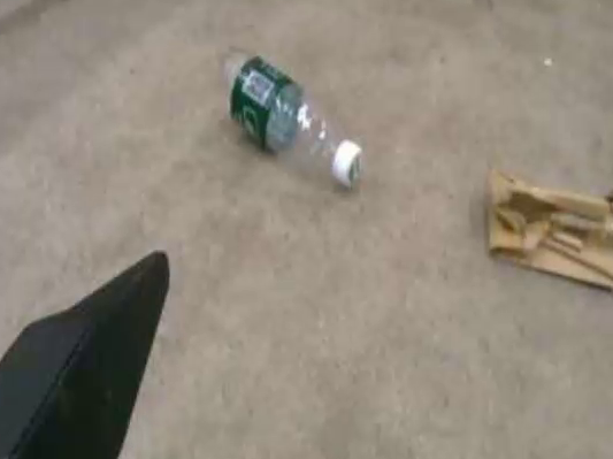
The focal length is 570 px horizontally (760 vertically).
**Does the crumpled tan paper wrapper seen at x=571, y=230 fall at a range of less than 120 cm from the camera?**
yes

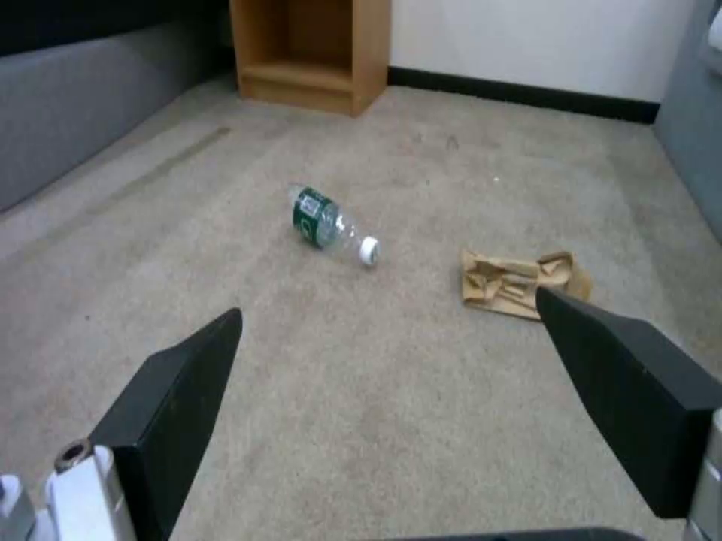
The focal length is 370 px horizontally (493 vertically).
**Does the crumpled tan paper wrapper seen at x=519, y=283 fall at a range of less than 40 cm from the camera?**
no

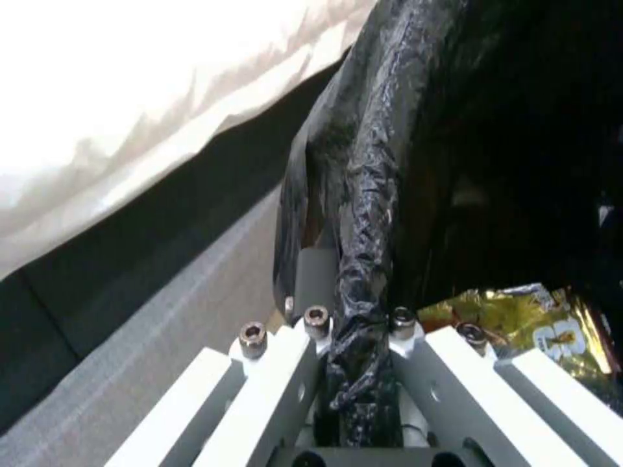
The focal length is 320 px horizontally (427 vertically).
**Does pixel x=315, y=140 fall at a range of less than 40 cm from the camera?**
yes

